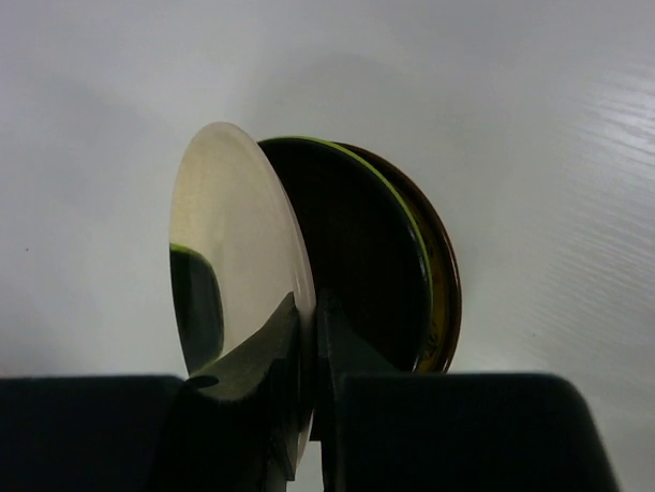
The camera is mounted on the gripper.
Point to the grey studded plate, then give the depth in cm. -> I don't see the grey studded plate anywhere in the frame.
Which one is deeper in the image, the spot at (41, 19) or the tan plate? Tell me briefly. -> The spot at (41, 19) is further away.
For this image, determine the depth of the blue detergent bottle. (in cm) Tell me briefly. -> I can't tell, because I don't see any blue detergent bottle.
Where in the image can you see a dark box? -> The camera can't see the dark box from here.
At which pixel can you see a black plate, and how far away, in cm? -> (358, 254), 17.8 cm
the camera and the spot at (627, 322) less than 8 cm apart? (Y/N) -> N
